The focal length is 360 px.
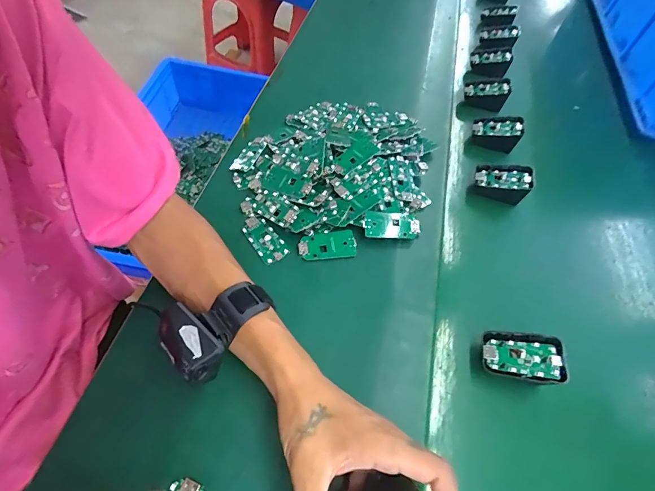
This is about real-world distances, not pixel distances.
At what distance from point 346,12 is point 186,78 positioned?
0.550 metres

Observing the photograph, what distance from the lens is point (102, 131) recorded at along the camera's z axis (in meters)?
0.271

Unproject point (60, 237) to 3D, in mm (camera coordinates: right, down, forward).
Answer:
(-243, -7, 327)

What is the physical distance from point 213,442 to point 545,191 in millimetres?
781

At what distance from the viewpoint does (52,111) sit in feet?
0.747

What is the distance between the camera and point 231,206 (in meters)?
0.439

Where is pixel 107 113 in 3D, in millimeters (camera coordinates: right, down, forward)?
(-171, -102, 278)

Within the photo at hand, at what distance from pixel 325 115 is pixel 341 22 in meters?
0.859

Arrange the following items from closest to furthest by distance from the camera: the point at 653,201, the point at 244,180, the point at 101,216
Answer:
the point at 101,216, the point at 244,180, the point at 653,201

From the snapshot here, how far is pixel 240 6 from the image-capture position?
1.409 meters

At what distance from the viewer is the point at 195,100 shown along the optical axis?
3.568 feet

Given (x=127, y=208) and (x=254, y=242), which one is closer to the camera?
(x=127, y=208)

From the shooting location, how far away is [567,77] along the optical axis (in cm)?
77.6

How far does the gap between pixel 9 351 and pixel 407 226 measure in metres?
0.388

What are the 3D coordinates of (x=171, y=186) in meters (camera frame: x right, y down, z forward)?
(-0.147, -0.056, 0.340)

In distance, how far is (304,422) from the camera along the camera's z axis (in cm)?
24.7

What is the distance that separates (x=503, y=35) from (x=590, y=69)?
9.19 inches

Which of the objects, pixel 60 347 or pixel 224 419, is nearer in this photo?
pixel 224 419

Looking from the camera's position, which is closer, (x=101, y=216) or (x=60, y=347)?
(x=101, y=216)

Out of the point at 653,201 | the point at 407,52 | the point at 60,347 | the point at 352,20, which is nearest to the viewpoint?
the point at 60,347

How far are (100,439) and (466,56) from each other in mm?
751

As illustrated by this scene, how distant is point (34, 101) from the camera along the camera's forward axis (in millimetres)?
215

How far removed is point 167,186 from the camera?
1.104 ft
